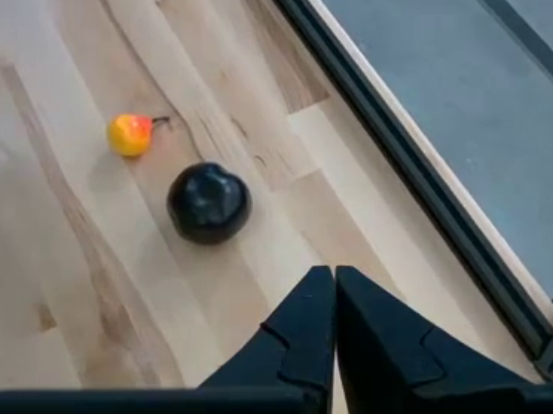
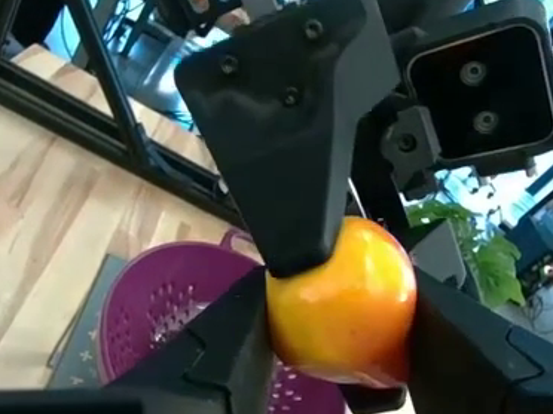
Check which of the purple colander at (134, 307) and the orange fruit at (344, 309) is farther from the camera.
the purple colander

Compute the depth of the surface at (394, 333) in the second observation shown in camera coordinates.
about 8.6 centimeters

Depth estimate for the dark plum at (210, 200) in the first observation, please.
about 32.6 centimeters

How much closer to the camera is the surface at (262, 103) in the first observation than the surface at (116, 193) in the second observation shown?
21.1 centimeters

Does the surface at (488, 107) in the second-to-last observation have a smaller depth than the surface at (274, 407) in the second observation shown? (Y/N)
N

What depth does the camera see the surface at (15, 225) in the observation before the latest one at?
about 35.8 centimeters

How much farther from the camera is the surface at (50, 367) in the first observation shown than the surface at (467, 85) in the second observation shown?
15.5 centimeters

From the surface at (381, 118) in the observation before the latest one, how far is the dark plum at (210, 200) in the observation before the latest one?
about 15.9 centimeters

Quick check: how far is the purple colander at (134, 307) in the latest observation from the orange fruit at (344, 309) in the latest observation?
about 20.7 centimeters

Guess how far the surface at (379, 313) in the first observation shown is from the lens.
about 7.9 centimeters

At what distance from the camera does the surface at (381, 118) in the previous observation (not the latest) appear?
about 39.0 centimeters

